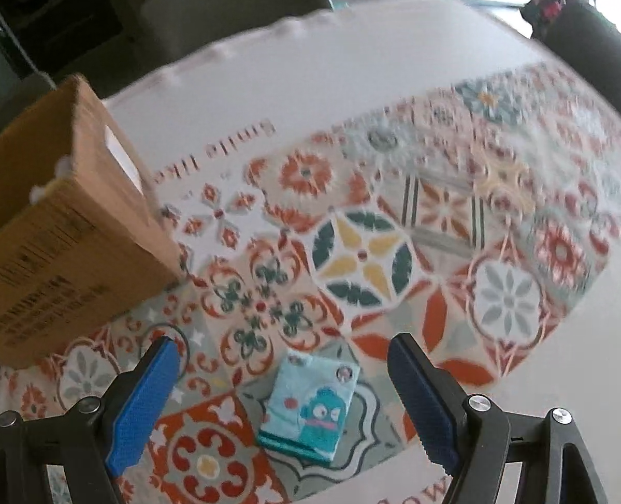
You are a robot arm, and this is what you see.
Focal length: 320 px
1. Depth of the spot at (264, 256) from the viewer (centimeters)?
26.7
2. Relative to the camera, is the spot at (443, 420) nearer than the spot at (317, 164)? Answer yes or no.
yes
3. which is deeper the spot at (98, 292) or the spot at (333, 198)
spot at (333, 198)
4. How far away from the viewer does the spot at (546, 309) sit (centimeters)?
22.6
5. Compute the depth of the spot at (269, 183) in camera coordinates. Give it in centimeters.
29.9
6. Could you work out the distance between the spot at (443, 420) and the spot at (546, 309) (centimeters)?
23.5
